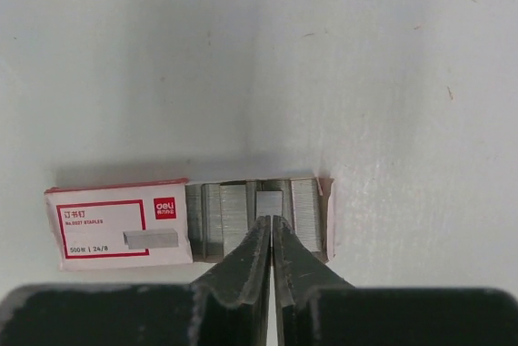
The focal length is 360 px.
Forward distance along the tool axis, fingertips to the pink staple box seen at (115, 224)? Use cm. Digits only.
0.7
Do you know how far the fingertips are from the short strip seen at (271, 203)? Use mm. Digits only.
20
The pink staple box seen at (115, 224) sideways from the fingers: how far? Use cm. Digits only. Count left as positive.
+7.1
